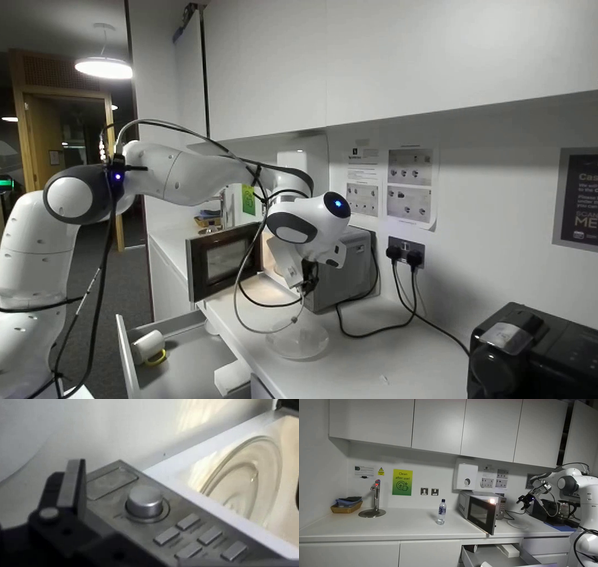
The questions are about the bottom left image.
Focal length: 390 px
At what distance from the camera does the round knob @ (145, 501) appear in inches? 13.0
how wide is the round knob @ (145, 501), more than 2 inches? No
